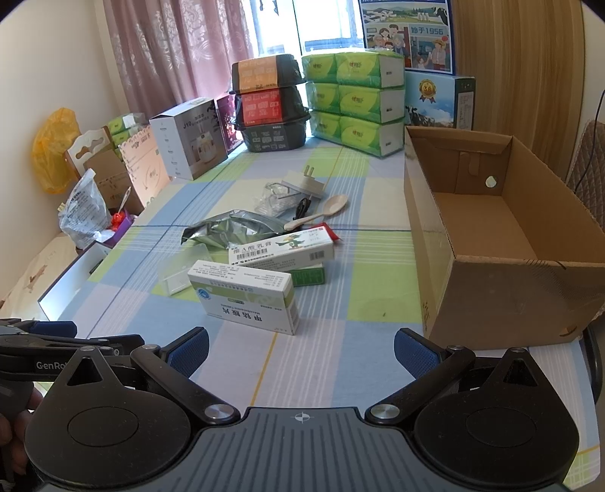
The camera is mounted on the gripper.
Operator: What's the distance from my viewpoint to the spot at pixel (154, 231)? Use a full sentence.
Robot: The camera is separated from the spot at pixel (154, 231) by 52.7 cm.
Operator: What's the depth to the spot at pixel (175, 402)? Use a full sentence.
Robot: The spot at pixel (175, 402) lies at roughly 6.0 cm from the camera.
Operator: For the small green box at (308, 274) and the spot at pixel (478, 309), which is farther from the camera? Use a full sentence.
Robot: Of the pair the small green box at (308, 274) and the spot at pixel (478, 309), the one farther out is the small green box at (308, 274).
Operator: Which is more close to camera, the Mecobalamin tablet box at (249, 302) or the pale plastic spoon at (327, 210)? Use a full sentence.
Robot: Comparing how far the Mecobalamin tablet box at (249, 302) and the pale plastic spoon at (327, 210) are from the camera, the nearer is the Mecobalamin tablet box.
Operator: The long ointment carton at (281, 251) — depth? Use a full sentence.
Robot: The distance from the camera to the long ointment carton at (281, 251) is 33.5 cm.
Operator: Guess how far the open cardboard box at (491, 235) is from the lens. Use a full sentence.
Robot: The camera sees the open cardboard box at (491, 235) at a depth of 38.1 cm.
